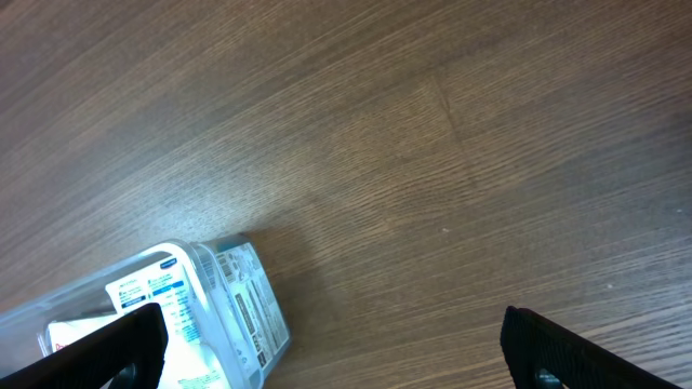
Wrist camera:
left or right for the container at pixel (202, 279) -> left
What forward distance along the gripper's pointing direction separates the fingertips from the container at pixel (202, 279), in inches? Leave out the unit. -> 4.7
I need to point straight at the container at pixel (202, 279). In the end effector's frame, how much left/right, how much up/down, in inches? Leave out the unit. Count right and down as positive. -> -3.8, 3.1
